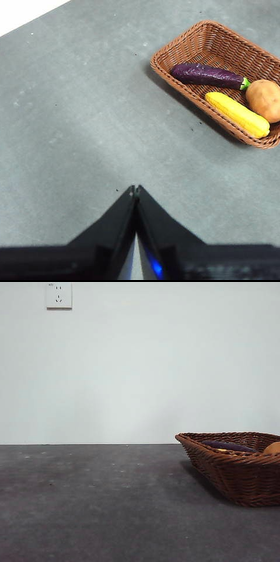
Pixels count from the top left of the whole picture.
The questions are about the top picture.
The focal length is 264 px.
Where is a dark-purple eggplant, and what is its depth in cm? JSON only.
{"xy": [207, 75], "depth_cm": 55.4}
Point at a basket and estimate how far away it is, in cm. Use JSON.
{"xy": [218, 41], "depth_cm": 59.9}
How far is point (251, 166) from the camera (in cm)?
49.2
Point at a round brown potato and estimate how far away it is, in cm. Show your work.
Pixel: (266, 100)
Opposite edges: (258, 113), (278, 85)
Apparent size = √((278 - 258)² + (113 - 85)²) = 34 px
True size ≈ 6.7 cm
Distance = focal length · true size / apparent size = 264 · 6.7 / 34 = 52.0 cm
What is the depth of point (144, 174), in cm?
49.3
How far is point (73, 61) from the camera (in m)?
0.65
